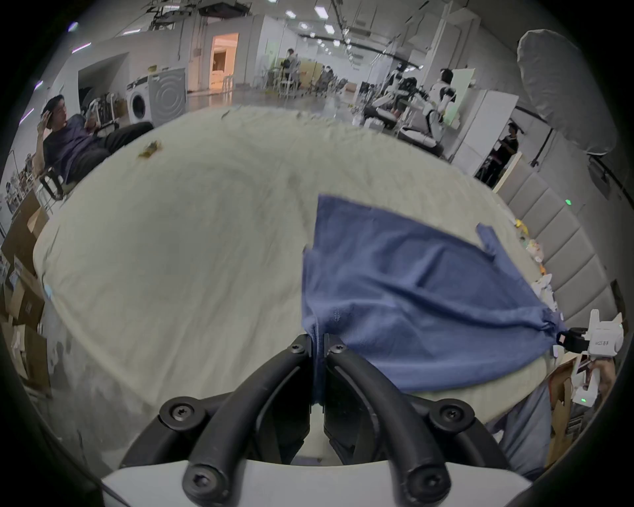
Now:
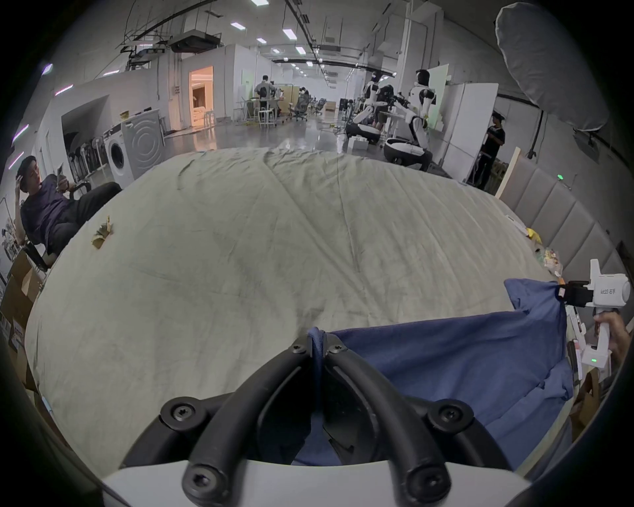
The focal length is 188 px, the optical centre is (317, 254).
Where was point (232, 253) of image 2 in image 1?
[281, 164]
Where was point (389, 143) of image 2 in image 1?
[404, 130]
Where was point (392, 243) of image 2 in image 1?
[395, 183]
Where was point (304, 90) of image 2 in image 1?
[329, 68]
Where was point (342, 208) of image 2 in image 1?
[360, 157]
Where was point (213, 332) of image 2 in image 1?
[270, 200]
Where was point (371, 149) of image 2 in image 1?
[386, 132]
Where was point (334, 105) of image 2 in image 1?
[354, 87]
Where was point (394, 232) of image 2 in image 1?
[397, 179]
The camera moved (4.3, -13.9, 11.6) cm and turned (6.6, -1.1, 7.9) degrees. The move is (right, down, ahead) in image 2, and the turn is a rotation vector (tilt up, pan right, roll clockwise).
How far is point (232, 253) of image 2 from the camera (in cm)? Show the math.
In image 1: (281, 164)
Lens distortion: too large to triangulate
Depth by eye ~ 28.6 cm
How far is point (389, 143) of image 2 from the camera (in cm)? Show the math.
In image 1: (404, 130)
Lens distortion: too large to triangulate
Depth by eye ~ 240.1 cm
